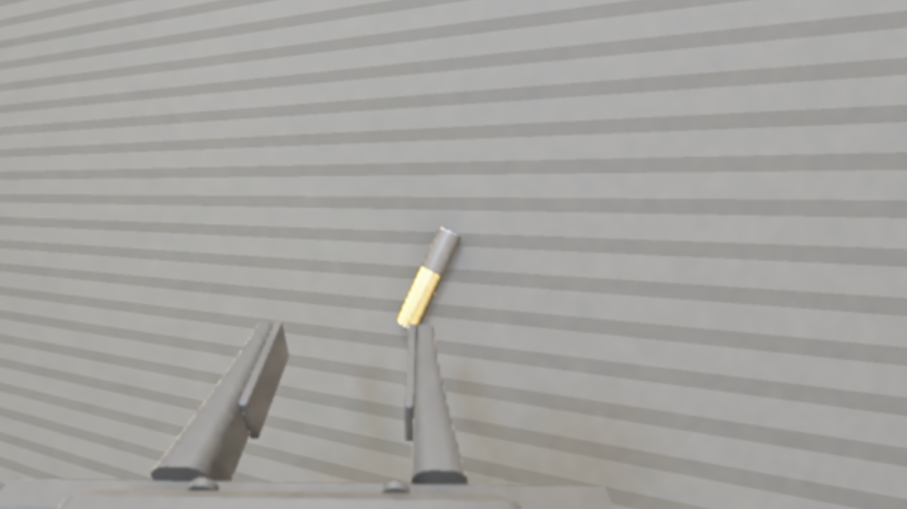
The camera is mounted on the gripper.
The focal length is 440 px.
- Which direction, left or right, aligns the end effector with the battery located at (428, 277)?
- right
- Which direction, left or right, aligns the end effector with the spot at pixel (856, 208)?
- right
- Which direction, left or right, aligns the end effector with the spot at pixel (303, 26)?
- left
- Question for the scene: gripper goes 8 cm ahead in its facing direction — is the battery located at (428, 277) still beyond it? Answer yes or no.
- no
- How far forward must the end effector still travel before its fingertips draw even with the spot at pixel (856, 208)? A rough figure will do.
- About 4 cm, forward only.
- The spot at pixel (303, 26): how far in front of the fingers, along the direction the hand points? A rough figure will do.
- Looks like 16 cm.
